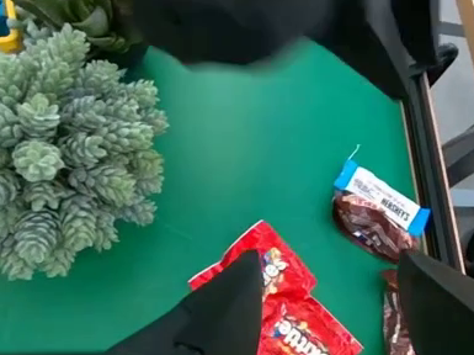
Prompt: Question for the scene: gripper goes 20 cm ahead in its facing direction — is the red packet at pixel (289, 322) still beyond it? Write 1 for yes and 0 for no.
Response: 0

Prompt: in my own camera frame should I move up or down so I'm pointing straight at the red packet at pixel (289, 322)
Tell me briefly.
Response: Down from the camera's view.

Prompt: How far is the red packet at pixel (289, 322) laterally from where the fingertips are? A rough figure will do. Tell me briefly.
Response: 1 cm to the left to line up with the red packet at pixel (289, 322).

